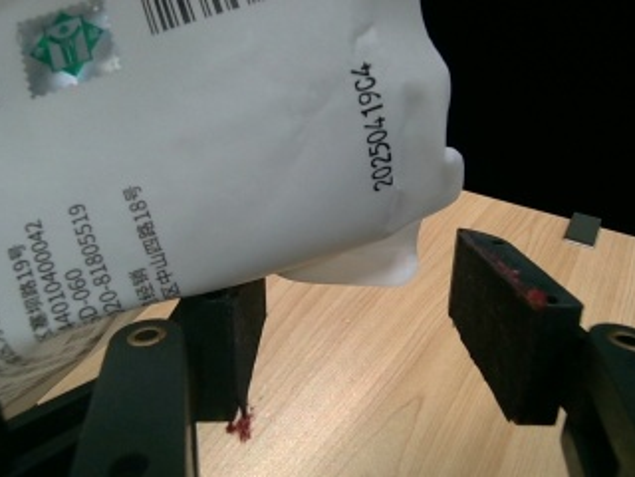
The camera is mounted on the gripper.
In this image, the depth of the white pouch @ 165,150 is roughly 6.2 cm.
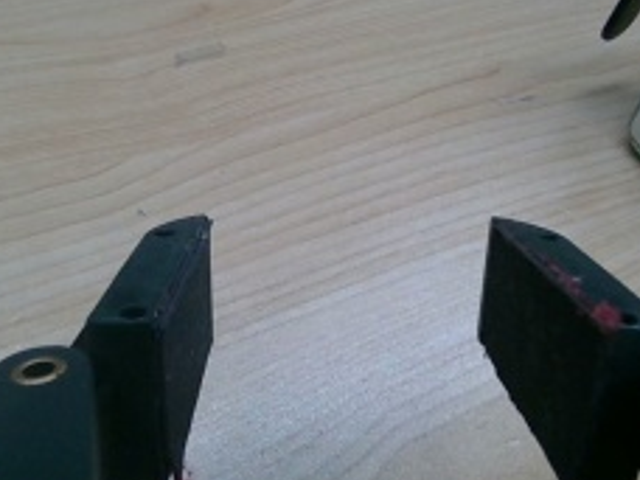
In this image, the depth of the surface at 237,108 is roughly 22.1 cm.
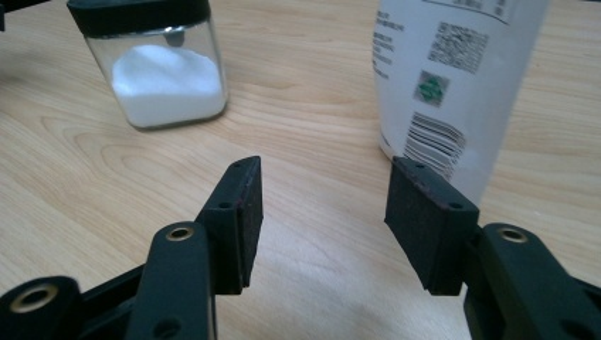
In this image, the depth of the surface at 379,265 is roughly 13.5 cm.
